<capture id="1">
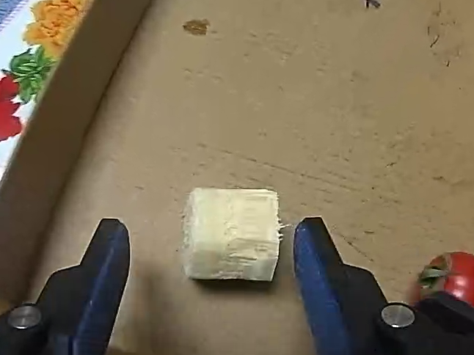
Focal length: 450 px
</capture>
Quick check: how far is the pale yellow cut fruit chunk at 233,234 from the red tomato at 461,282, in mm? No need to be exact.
My estimate is 79 millimeters.

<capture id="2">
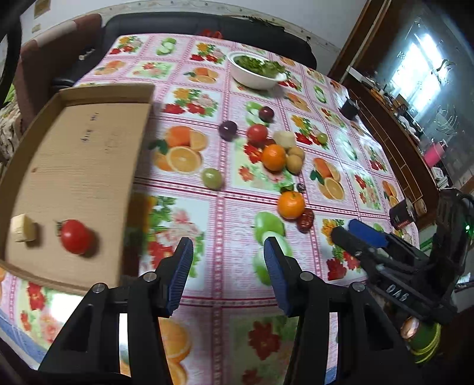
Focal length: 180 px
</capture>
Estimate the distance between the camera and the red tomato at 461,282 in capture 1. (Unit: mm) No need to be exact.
Around 124 millimeters.

